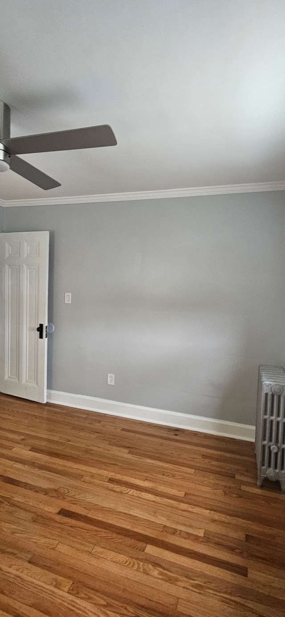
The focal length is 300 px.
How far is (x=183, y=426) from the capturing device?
3.02 metres

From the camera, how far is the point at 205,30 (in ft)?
3.49

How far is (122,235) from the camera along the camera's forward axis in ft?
10.3

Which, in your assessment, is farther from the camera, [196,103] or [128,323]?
[128,323]

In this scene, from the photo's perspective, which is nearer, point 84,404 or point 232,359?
point 232,359

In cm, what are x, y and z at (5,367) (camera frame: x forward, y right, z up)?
(367, -166, -72)

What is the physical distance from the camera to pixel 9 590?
4.54 ft

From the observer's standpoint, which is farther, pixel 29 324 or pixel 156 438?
pixel 29 324

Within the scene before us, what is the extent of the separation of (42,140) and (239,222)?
6.32 ft

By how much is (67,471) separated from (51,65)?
2.46m

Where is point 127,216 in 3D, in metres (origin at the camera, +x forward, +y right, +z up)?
(3.12, -0.15, 0.94)

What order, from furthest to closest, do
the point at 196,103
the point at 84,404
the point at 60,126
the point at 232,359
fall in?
the point at 84,404 > the point at 232,359 > the point at 60,126 > the point at 196,103

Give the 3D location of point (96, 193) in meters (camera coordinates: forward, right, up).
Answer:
(3.12, -0.47, 1.19)

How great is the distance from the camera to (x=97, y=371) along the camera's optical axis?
3322 mm

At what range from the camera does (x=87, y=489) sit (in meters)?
2.07

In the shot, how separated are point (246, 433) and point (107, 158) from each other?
2.63m

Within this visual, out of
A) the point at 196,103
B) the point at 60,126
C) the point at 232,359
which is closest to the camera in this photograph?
the point at 196,103

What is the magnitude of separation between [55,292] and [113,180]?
56.8 inches

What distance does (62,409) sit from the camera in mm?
3373

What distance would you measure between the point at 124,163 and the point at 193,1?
54.3 inches

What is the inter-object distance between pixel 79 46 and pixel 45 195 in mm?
2292

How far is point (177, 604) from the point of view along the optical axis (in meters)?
1.35

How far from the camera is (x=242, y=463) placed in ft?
8.07
